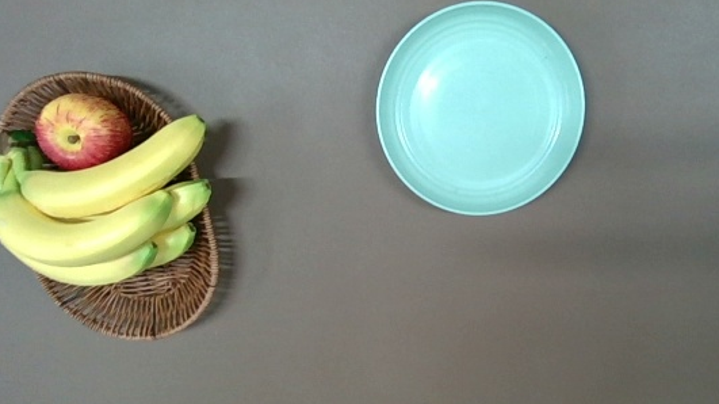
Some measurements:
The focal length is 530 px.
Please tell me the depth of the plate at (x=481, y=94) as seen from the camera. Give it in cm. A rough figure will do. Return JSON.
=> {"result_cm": 52}
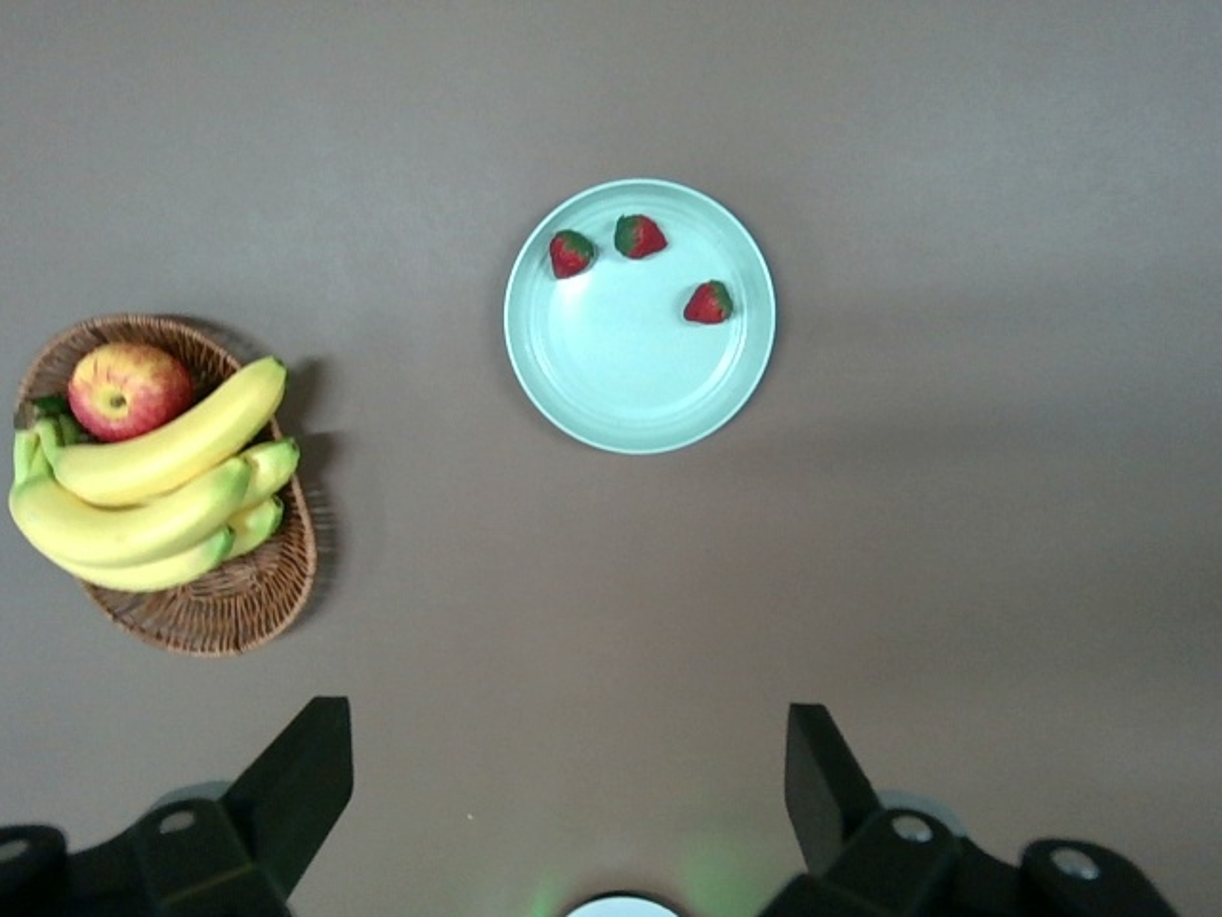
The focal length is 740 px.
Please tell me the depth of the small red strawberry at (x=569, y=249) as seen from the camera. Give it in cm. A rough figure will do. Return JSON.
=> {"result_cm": 52}
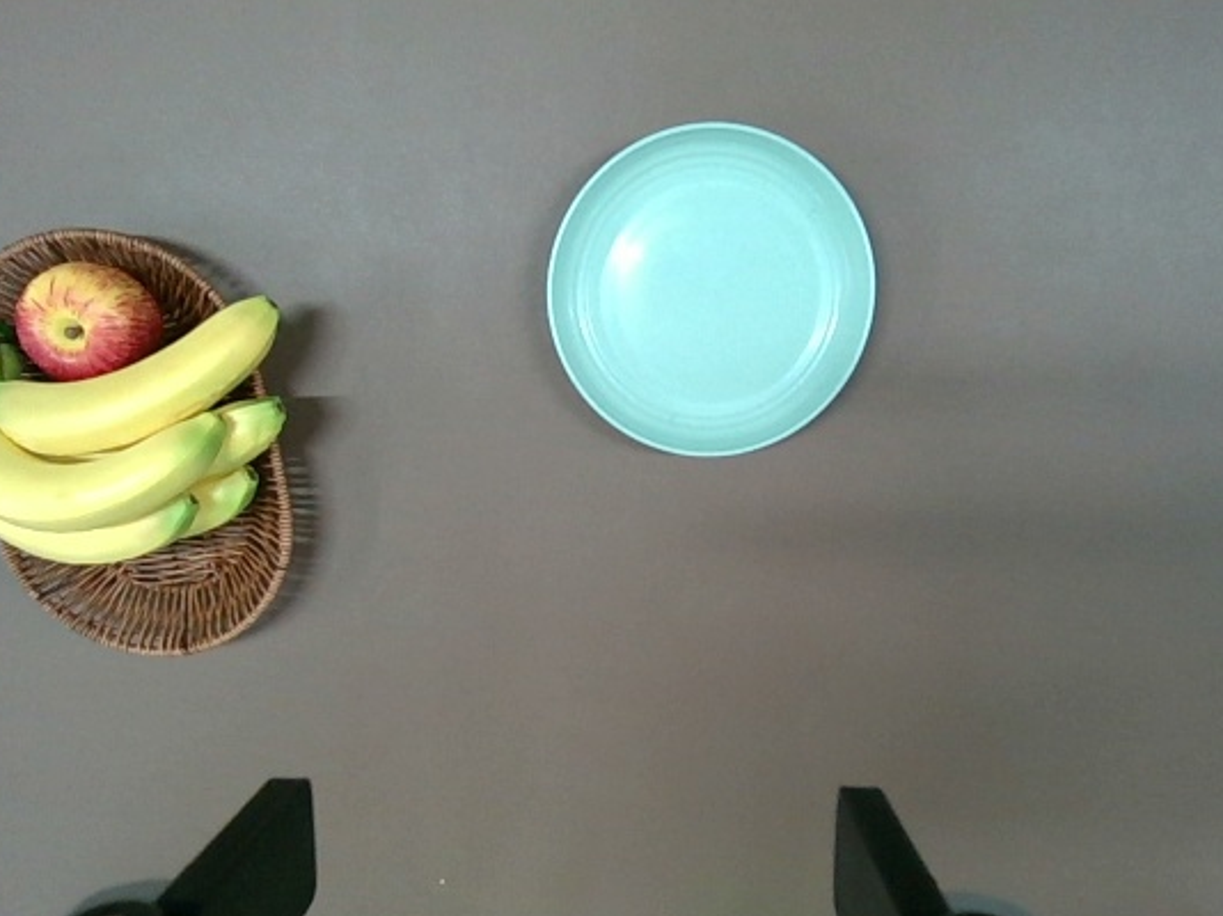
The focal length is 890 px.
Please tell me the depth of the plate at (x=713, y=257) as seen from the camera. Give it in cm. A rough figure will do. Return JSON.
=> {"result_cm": 55}
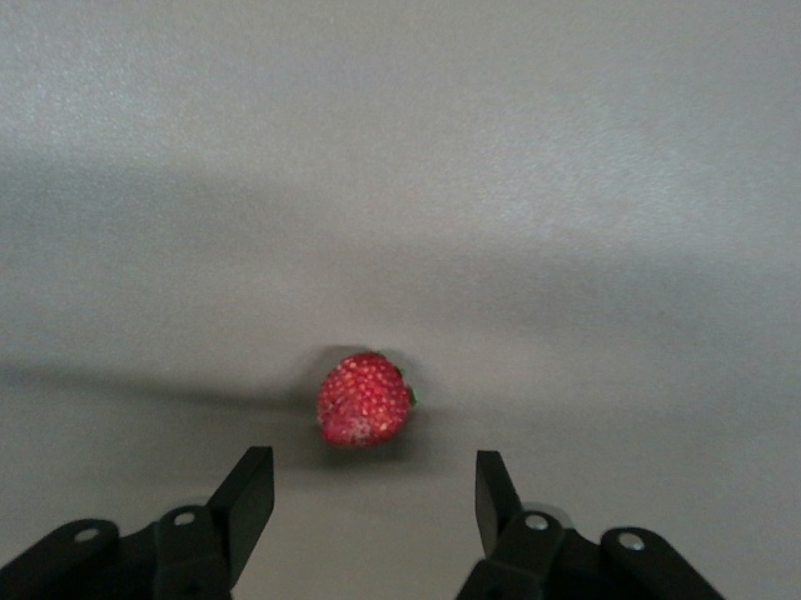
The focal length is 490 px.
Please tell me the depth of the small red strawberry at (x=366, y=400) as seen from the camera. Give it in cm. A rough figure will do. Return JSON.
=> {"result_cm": 16}
